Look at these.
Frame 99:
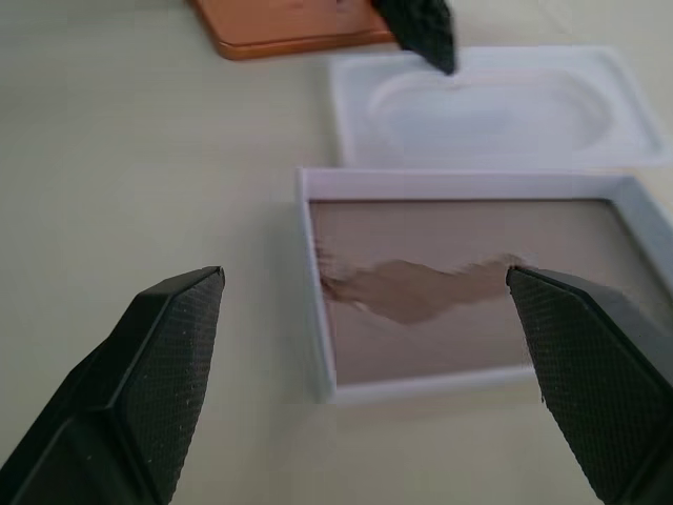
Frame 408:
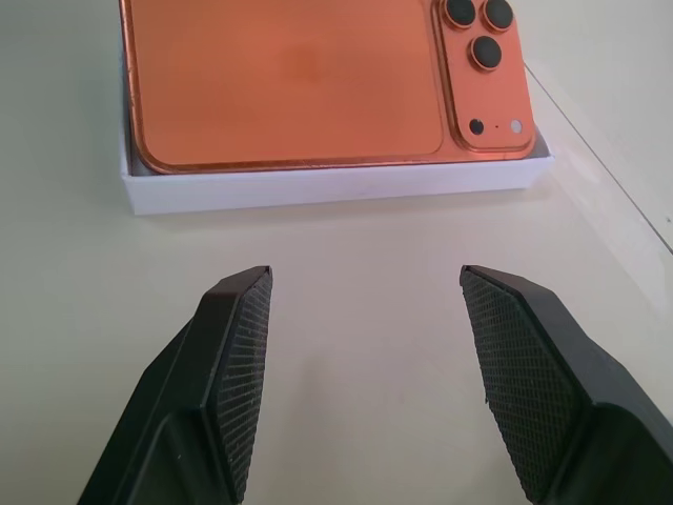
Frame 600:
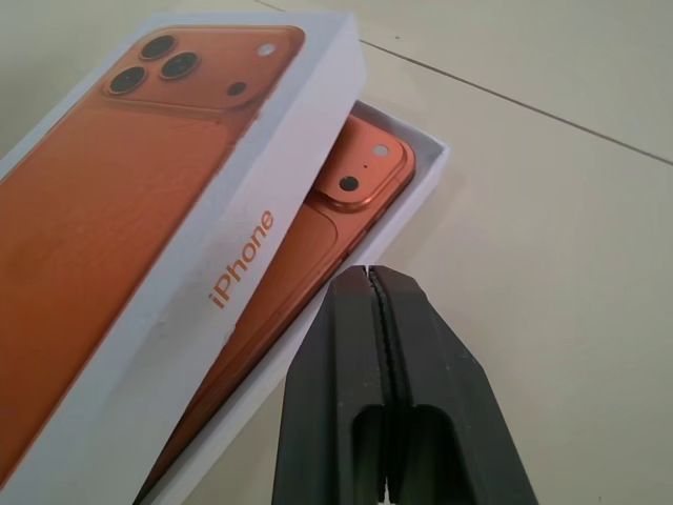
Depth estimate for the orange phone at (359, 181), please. roughly 14.8 centimetres
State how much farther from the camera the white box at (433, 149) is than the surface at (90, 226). roughly 4.6 centimetres
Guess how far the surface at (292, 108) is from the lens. roughly 12.4 centimetres
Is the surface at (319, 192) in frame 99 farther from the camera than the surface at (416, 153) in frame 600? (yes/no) yes
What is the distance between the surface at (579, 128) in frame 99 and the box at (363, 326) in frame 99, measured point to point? roughly 23.3 centimetres
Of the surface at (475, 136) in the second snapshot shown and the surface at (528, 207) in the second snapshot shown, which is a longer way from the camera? the surface at (528, 207) in the second snapshot shown
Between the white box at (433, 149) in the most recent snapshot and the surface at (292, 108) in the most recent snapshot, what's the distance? roughly 6.5 centimetres
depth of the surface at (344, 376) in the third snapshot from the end roughly 16.0 centimetres
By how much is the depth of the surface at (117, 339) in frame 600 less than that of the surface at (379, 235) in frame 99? 10.8 centimetres
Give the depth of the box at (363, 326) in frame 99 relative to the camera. roughly 17.5 centimetres
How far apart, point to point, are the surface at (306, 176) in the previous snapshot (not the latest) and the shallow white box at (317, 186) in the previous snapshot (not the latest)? roughly 1.1 centimetres
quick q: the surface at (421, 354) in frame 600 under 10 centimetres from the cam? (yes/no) yes
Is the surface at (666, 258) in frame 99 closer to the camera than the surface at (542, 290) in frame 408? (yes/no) no
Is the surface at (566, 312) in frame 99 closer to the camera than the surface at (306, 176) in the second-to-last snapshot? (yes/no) yes
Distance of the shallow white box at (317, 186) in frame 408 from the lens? roughly 17.1 centimetres
